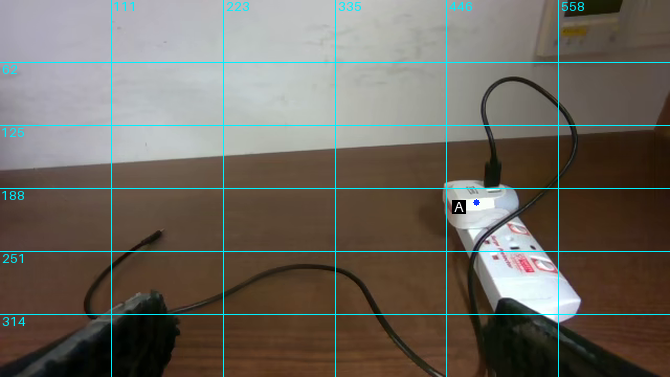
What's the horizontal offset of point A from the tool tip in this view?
146 millimetres to the right.
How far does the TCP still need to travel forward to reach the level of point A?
About 237 millimetres.
